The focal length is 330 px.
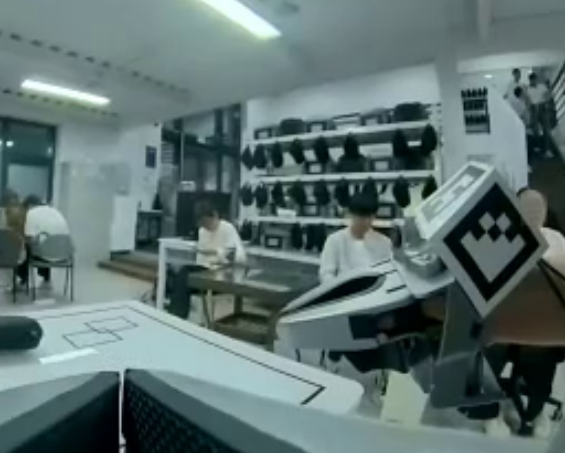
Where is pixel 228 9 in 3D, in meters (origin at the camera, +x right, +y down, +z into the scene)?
(-0.275, -1.564, 2.182)

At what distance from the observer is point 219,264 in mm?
2452

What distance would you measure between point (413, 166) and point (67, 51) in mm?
3791

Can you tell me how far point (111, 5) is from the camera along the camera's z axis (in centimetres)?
230.2

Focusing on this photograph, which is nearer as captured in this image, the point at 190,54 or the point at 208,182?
the point at 190,54

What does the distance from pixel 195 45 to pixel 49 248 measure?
272.8cm

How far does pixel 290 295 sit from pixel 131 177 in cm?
437.2

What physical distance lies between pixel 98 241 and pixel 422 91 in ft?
17.14

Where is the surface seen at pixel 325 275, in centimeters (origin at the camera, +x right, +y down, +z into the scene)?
(29.1, 32.2, 238.6)

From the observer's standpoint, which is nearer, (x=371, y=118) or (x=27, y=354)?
(x=27, y=354)

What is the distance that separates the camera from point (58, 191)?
450.9 cm

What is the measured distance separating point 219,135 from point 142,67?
1.76 metres

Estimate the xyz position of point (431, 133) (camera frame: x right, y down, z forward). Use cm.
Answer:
(129.8, -74.5, 297.2)

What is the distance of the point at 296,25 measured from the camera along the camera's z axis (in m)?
3.10

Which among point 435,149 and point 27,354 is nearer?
point 27,354

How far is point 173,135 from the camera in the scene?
517.4 cm

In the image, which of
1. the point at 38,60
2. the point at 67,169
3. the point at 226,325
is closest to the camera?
the point at 226,325

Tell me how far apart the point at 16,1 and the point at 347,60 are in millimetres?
3516

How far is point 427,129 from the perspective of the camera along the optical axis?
298.4 cm

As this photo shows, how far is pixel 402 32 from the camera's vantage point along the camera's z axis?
3.32 meters

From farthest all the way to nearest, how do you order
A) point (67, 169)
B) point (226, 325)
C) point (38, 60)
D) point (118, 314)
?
point (67, 169) → point (38, 60) → point (226, 325) → point (118, 314)

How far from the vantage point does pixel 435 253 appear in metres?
0.23

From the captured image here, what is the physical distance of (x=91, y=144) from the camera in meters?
4.94
